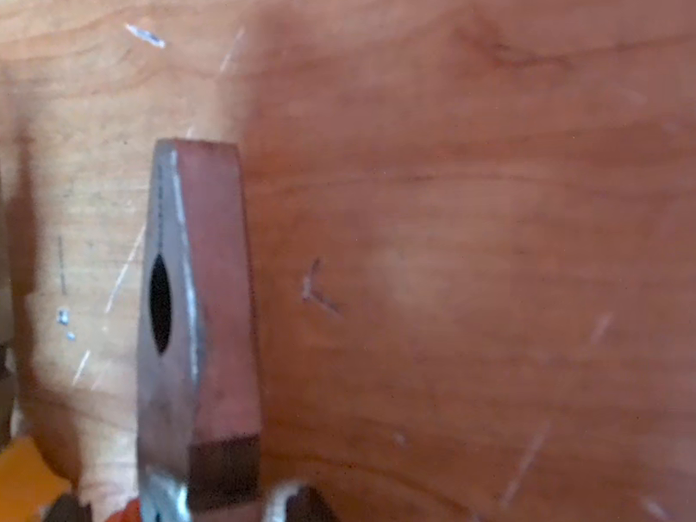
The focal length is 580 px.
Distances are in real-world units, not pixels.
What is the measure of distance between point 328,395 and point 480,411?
2.2 centimetres

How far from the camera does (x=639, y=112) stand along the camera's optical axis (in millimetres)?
83

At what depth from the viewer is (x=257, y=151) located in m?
0.094

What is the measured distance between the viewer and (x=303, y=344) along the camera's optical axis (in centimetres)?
9.8

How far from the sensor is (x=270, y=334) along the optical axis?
0.099 metres

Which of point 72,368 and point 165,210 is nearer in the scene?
point 165,210

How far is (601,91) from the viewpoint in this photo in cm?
8.4

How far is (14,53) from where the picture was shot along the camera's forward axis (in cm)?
10.0

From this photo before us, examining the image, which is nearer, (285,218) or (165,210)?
(165,210)

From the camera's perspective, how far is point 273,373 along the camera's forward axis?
0.100 m

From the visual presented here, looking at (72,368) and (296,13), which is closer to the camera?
(296,13)

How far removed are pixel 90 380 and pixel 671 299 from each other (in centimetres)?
9.4

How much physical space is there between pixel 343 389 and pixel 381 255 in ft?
0.070

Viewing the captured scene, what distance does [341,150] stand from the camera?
0.299 ft

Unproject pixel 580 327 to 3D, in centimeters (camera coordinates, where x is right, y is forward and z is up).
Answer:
(2.9, 9.0, -0.8)

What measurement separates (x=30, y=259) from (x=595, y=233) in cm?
9.7

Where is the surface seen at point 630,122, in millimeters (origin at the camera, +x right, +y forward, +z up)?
(34, 84, 17)

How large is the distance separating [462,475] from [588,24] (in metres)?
0.061

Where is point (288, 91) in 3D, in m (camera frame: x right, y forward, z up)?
(-0.010, 0.091, 0.025)

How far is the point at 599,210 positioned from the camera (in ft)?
0.284

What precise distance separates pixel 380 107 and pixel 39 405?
0.291ft
